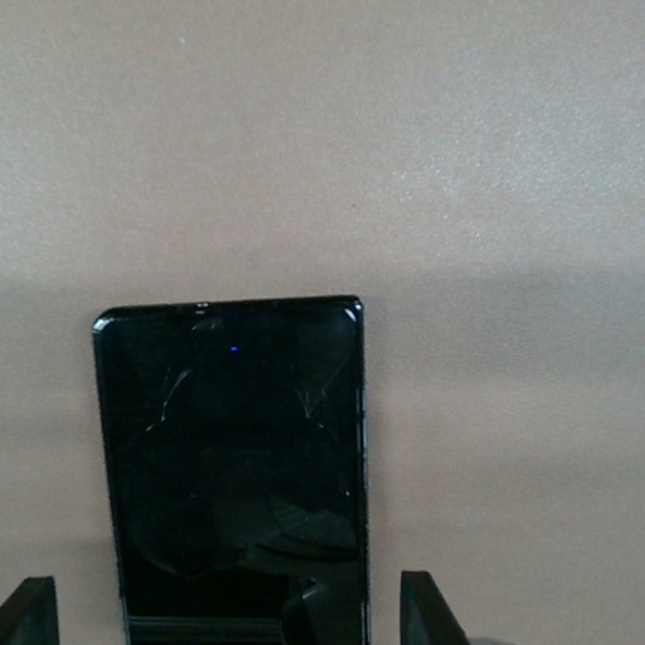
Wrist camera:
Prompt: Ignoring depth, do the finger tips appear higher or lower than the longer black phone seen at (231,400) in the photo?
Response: lower

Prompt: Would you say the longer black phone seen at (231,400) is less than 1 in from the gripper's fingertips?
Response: no

